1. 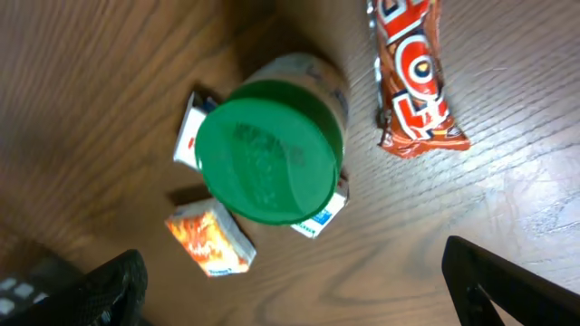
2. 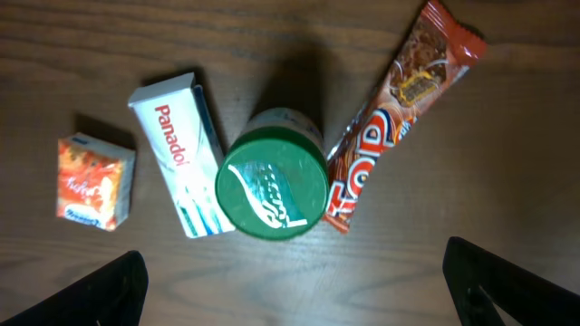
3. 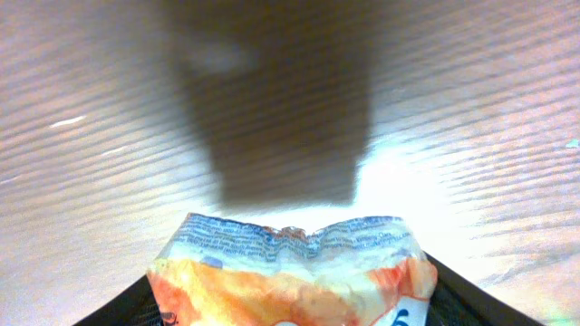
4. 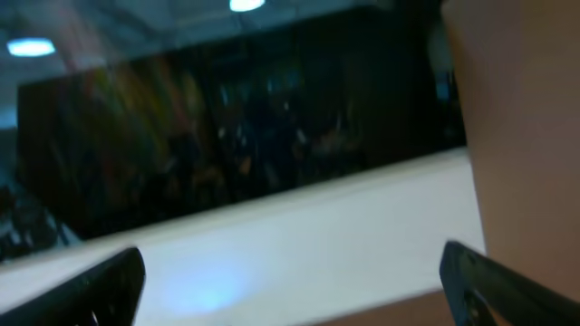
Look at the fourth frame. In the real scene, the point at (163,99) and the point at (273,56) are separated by 56.7 centimeters, point to point.
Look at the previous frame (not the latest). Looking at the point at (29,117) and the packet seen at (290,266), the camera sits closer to the packet seen at (290,266).
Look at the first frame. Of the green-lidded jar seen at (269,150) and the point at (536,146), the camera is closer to the green-lidded jar seen at (269,150).
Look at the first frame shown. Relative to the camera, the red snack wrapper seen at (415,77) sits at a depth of 14.0 centimeters.
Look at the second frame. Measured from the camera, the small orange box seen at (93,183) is 23.2 centimeters away.
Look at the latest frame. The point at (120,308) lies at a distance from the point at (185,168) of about 144.7 centimeters.
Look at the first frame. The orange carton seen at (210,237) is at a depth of 24.8 centimeters.
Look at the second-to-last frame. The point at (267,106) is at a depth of 10.6 centimeters.
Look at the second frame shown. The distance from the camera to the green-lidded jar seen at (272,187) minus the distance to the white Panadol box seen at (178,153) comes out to -6.2 centimeters.
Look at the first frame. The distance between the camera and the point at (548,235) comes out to 20.3 centimeters.
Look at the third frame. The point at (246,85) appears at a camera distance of 10.2 centimeters.
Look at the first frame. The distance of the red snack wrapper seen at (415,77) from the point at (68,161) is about 31.9 centimeters.
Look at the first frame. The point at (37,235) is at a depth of 38.4 centimeters.
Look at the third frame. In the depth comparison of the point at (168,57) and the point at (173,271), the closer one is the point at (173,271).
